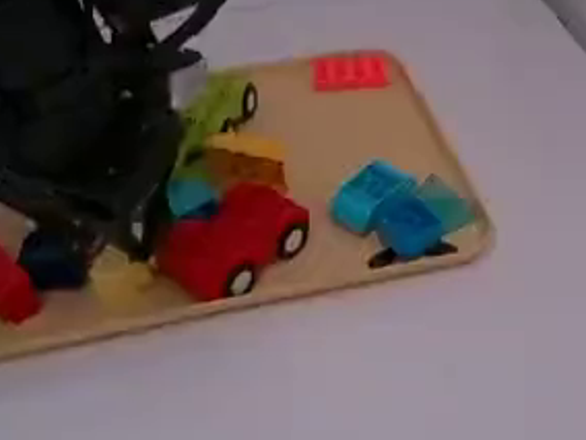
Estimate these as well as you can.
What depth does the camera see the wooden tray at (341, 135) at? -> 64.8 centimeters
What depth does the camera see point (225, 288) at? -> 51.7 centimeters
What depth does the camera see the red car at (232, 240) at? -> 52.9 centimeters
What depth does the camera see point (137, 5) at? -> 36.5 centimeters
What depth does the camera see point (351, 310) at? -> 52.0 centimeters
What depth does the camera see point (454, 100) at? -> 68.0 centimeters
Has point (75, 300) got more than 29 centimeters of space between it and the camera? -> yes
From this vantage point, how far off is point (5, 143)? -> 41.2 centimeters
